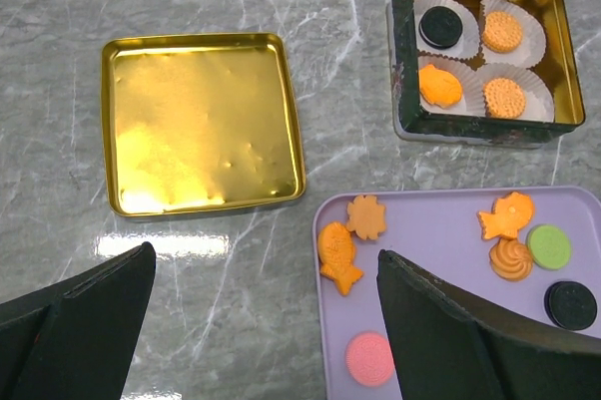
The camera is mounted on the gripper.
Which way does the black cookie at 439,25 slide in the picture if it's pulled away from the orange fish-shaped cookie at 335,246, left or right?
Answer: right
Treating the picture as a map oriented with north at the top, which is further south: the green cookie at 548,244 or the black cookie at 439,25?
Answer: the green cookie
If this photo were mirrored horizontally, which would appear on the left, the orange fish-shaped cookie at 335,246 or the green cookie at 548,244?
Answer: the green cookie
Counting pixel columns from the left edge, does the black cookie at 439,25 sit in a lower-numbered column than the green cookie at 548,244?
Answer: yes
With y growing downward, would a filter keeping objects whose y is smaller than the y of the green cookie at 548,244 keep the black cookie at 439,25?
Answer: yes
